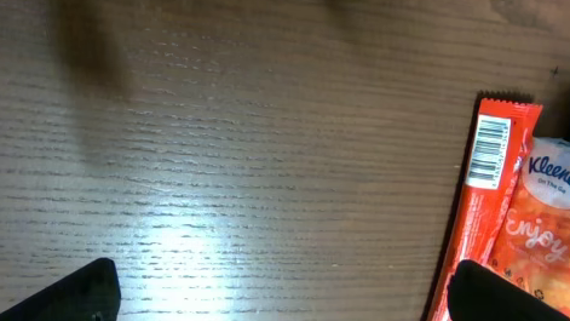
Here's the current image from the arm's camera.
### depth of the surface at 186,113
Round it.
6 in.

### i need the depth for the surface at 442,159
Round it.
7 in.

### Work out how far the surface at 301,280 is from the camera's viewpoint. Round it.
7 in.

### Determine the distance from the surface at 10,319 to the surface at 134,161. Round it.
3 in.

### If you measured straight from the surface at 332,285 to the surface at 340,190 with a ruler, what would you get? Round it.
2 in.

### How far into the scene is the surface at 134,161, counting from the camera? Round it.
6 in.

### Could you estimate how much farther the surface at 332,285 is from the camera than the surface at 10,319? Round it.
5 in.

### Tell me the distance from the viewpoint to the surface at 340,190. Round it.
7 in.

